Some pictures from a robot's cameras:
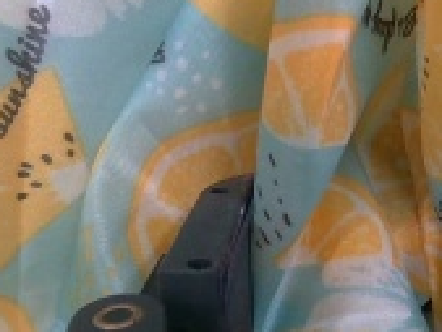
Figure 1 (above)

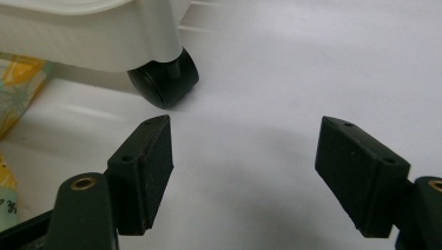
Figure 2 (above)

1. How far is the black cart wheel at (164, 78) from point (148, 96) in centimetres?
2.0
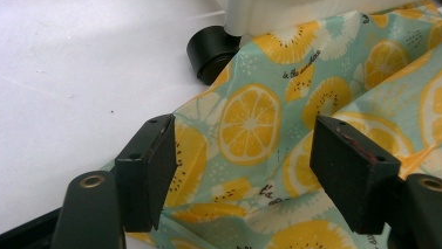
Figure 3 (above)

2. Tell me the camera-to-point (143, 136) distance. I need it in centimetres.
8.3
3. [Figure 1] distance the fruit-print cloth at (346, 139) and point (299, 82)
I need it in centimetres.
1.2
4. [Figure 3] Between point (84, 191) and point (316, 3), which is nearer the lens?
point (84, 191)
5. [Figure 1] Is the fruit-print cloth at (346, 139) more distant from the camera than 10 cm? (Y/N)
N.
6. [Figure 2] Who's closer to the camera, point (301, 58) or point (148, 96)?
point (148, 96)
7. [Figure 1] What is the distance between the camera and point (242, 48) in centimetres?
10.1
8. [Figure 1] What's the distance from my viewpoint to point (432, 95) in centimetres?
8.4
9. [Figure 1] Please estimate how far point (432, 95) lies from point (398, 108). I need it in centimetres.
1.0
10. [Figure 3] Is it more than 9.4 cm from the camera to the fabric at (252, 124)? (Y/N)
Y.
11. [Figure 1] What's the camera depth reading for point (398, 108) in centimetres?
9.3
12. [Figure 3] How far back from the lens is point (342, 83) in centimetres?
19.9
